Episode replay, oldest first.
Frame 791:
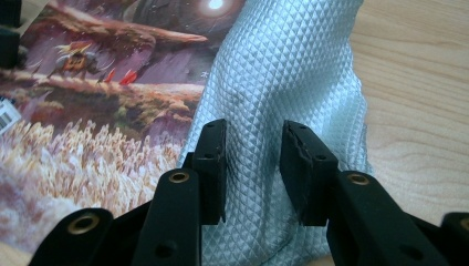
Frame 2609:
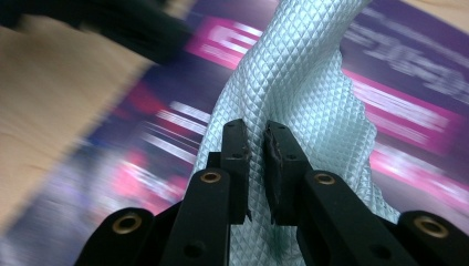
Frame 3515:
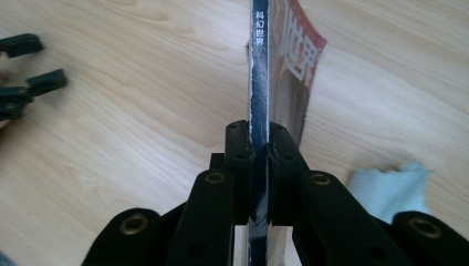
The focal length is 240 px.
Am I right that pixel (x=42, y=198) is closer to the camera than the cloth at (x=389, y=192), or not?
no
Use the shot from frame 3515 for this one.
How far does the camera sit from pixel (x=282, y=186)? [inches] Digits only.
3.1
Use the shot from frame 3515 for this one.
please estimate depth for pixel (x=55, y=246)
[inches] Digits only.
11.6
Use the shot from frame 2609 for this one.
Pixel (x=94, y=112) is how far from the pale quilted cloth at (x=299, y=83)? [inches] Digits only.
4.4
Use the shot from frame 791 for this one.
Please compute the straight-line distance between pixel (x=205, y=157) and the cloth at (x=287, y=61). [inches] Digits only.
2.0
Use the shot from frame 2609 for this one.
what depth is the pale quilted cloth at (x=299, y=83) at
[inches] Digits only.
3.7
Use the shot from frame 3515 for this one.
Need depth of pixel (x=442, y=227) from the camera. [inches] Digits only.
2.2
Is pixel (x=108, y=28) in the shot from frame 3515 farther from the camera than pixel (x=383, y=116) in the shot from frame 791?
yes
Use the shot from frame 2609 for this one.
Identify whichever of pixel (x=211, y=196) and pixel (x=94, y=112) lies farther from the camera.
pixel (x=94, y=112)
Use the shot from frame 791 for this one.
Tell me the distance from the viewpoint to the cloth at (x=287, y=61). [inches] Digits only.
3.7
